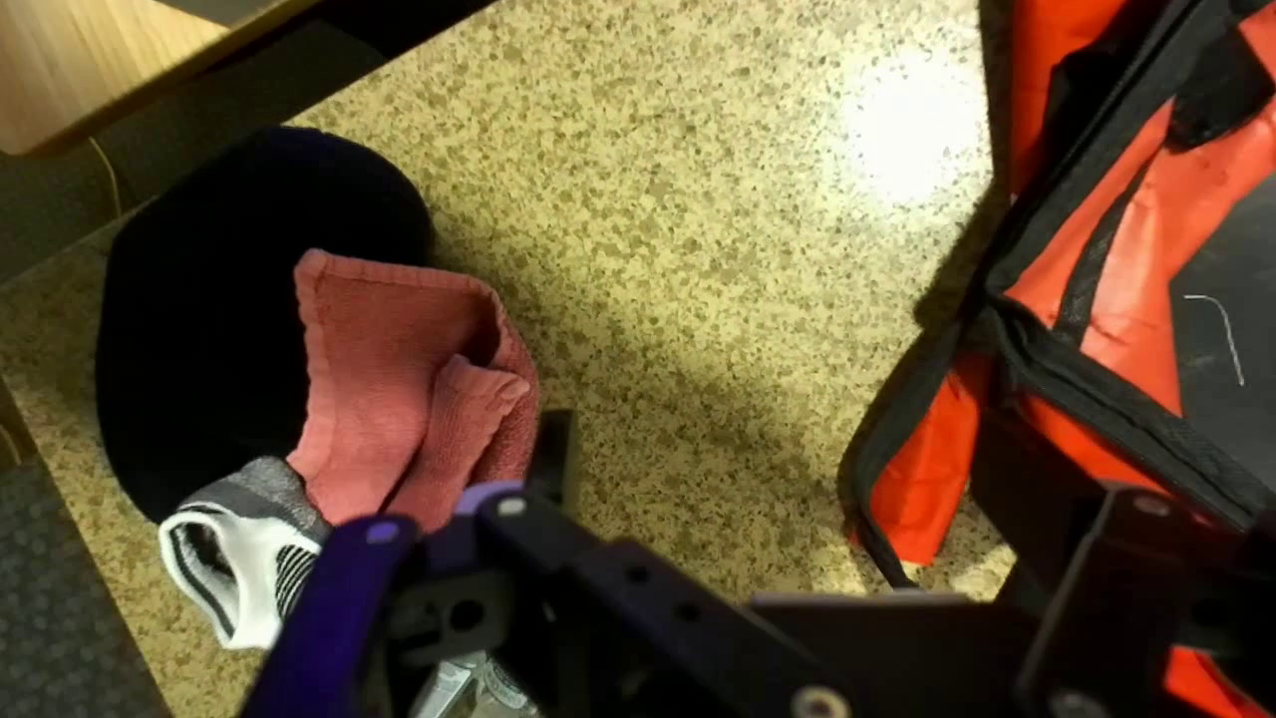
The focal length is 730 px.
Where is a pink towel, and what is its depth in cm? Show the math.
Position in the image: (423, 405)
Opposite edges: (310, 388), (537, 395)
Span in the image = sqrt((537 - 310)^2 + (395 - 388)^2) = 227 px
Physical span ≈ 10.4 cm
Depth = focal length * physical span / span in the image = 730 * 10.4 / 227 = 33.4 cm
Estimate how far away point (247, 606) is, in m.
0.305
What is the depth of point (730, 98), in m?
0.343
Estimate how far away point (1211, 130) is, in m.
0.271
